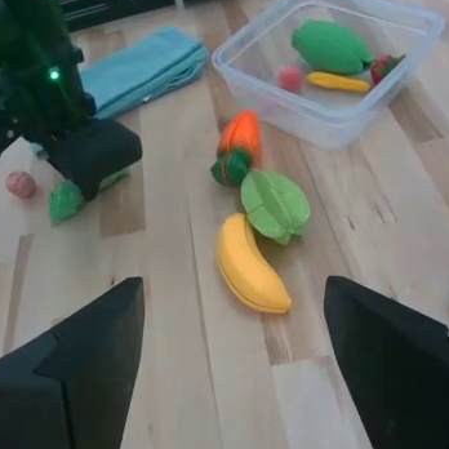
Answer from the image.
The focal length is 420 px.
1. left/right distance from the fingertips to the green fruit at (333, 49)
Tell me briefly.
Approximately 131 mm to the right.
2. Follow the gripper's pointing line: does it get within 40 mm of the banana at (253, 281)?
No.
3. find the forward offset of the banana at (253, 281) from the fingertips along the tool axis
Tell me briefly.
Estimated 185 mm.
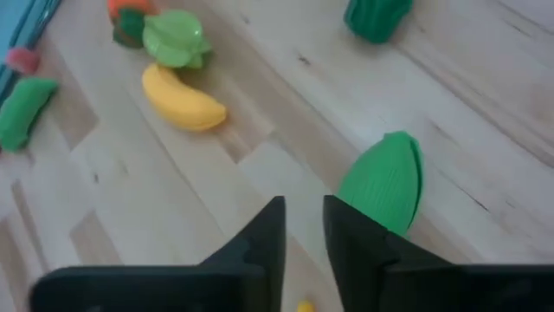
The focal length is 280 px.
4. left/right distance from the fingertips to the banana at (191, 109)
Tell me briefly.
Approximately 82 mm to the left.
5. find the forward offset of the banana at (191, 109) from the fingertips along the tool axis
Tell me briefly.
Estimated 134 mm.
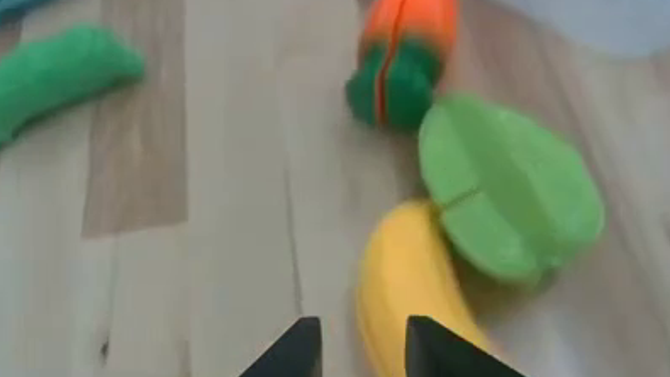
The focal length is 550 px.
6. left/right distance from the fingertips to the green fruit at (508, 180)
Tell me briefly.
Approximately 52 mm to the right.
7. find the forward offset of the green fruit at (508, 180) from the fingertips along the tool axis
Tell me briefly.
Estimated 79 mm.
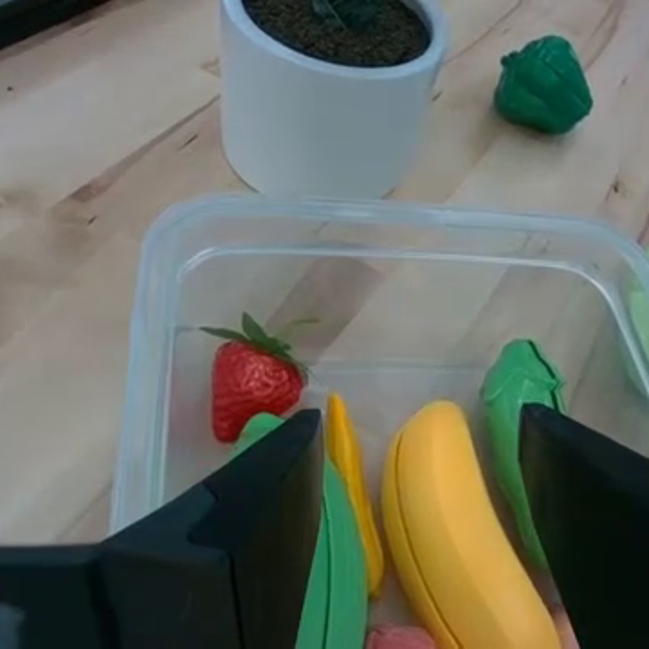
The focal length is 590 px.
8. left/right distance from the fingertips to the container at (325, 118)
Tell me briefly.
Approximately 26 mm to the left.
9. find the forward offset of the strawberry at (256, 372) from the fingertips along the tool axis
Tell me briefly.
Estimated 75 mm.
